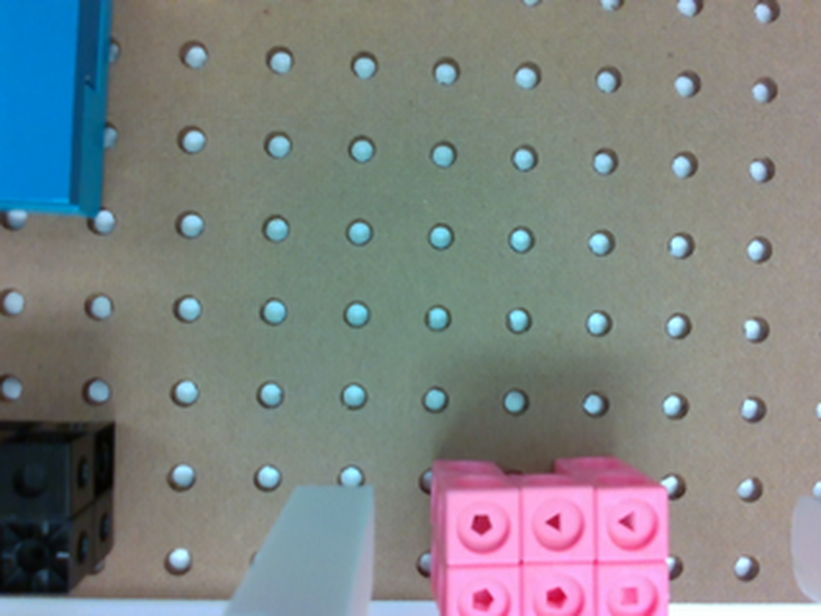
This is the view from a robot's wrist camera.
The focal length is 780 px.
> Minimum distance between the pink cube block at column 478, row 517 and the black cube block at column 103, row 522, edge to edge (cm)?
9.2
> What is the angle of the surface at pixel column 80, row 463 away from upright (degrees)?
0
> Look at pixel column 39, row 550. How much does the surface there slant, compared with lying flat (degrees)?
7
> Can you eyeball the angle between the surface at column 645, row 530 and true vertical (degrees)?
70
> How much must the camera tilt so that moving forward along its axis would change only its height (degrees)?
5
